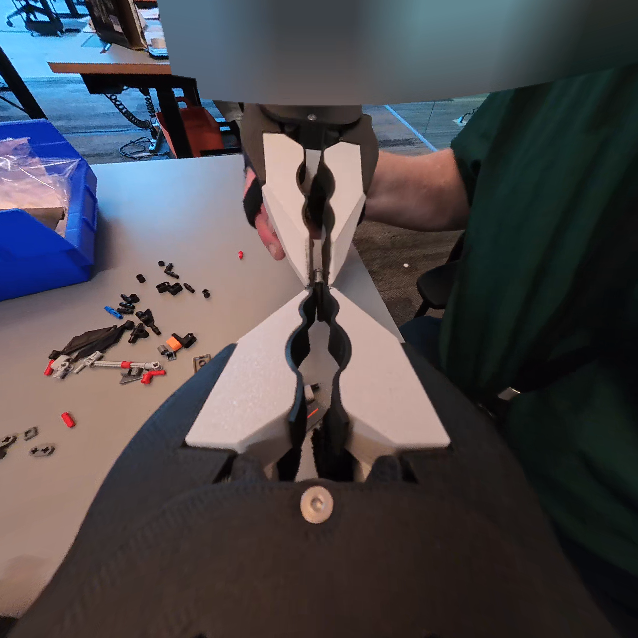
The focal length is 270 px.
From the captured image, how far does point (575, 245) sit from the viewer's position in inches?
7.05

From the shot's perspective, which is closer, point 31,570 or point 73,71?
point 31,570

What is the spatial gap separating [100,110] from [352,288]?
11.234 feet

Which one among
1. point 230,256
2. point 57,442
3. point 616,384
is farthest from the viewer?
point 230,256

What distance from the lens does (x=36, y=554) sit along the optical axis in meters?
0.182

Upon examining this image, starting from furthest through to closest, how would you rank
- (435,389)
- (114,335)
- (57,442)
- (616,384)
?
(114,335), (57,442), (616,384), (435,389)

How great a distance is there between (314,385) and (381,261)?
1.308 meters

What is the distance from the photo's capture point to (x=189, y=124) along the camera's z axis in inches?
67.90

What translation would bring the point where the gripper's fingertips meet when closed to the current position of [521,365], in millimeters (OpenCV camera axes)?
(170, 54, 73)

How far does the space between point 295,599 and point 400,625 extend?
0.59 inches

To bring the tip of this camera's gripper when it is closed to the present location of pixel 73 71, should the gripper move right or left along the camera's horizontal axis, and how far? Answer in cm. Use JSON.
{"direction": "left", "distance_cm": 97.6}

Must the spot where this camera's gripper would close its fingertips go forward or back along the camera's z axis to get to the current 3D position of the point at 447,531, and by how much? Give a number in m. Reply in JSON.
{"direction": "back", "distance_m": 0.106}

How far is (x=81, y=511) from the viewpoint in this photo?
19.7cm

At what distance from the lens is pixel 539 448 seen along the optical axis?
21.0 centimetres

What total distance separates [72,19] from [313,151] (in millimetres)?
6727

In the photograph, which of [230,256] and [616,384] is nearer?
[616,384]

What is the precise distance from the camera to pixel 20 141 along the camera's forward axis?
0.333 m

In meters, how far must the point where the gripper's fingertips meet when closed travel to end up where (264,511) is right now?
0.115

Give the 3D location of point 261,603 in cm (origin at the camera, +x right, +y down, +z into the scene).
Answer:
(-0.8, 4.1, 3.9)

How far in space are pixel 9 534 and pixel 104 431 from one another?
0.077 metres

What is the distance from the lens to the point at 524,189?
214 mm

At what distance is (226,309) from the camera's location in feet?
1.017

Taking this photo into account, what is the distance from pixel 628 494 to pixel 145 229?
1.780 feet

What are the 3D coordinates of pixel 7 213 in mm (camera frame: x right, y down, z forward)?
(-270, -91, 232)

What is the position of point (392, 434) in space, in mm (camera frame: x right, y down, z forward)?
(18, 28, 65)

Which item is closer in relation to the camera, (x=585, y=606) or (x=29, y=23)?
(x=585, y=606)

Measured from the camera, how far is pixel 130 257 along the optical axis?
0.351 meters
